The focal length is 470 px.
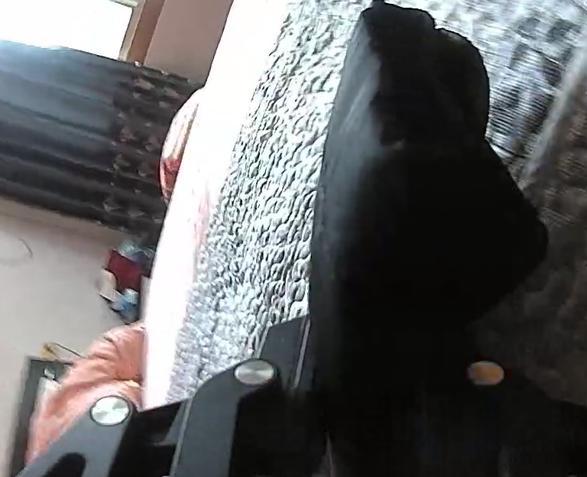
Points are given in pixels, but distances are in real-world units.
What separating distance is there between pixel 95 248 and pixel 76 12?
1.825 m

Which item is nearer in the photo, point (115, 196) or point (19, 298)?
point (19, 298)

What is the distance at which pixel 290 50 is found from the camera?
664mm

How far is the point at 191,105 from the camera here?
234.6 cm

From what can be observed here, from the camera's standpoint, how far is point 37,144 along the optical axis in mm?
3234

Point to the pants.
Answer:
(411, 158)

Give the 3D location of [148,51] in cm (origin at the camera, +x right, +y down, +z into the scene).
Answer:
(-111.1, -133.0, 318.5)

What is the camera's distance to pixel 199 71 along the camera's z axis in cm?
331.8

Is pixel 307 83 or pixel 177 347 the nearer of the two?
pixel 307 83

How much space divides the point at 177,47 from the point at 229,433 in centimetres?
355.0

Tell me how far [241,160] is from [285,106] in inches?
7.42

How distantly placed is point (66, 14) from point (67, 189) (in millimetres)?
1340

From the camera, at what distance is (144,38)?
10.303 ft

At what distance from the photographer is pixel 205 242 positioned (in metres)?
0.920

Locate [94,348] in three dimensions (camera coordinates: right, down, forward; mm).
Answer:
(-833, 473, 1809)

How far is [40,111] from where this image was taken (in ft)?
10.253

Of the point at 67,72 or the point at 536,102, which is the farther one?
the point at 67,72

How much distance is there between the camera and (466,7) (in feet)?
0.965
